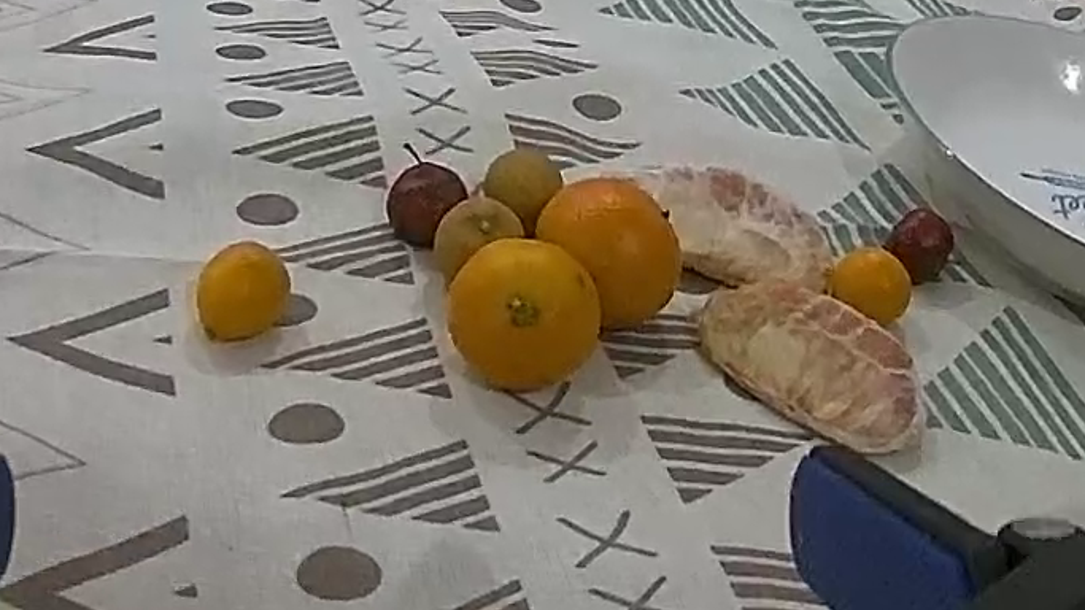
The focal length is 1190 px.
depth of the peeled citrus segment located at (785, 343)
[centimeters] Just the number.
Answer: 31.7
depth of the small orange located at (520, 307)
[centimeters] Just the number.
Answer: 29.5
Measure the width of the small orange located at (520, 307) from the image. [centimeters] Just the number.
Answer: 3.9
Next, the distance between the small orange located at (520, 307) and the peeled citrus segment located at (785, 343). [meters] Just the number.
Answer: 0.082
